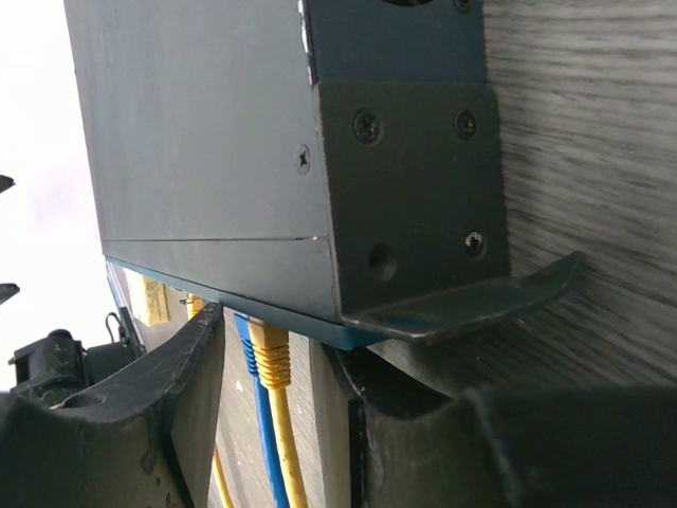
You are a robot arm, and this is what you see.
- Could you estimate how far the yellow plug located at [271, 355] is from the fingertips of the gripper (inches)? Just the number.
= 0.5
